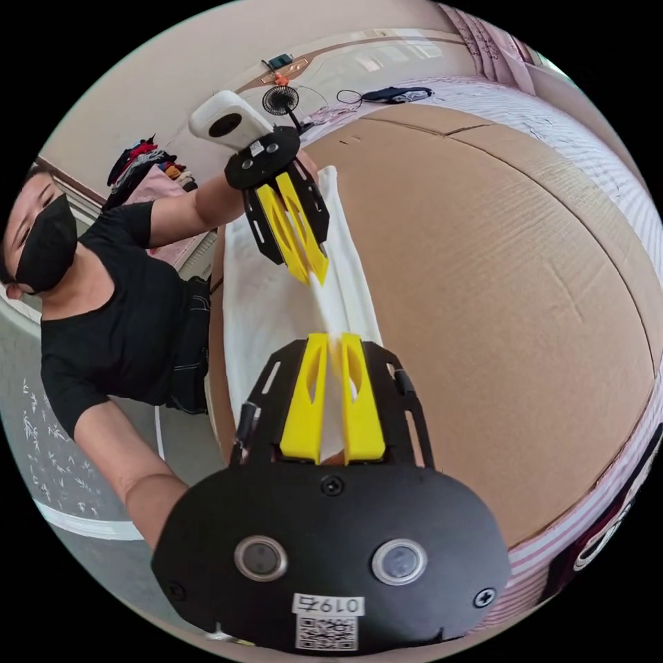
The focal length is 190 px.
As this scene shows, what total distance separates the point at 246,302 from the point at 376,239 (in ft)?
1.153

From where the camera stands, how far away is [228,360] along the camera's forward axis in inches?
16.98

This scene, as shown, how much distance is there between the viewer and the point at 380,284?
1.064ft

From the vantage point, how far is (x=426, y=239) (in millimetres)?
307

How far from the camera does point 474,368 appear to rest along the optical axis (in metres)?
0.224

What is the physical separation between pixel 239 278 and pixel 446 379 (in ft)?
1.876

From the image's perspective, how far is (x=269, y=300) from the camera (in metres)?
0.427

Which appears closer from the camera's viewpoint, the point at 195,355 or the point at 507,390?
the point at 507,390

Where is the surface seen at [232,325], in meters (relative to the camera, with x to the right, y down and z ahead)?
(-0.274, -0.033, 0.473)

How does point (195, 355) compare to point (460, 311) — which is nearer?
point (460, 311)

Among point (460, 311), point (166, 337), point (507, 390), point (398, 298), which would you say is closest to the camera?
point (507, 390)

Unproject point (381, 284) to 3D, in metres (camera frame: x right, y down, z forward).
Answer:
(0.079, -0.092, 0.323)

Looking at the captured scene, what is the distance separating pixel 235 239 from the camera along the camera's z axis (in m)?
0.626

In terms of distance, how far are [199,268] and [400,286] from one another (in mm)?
1945

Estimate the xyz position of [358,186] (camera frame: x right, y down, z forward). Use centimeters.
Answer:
(6.1, -41.3, 43.5)

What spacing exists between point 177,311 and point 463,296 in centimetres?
82.1

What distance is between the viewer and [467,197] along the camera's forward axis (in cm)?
28.6

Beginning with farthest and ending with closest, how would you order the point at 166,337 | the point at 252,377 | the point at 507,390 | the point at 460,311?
1. the point at 166,337
2. the point at 252,377
3. the point at 460,311
4. the point at 507,390

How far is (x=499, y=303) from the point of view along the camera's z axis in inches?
8.88

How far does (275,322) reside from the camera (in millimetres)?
399

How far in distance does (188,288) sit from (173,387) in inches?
15.55

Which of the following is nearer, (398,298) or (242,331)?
(398,298)

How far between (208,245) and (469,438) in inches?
80.08
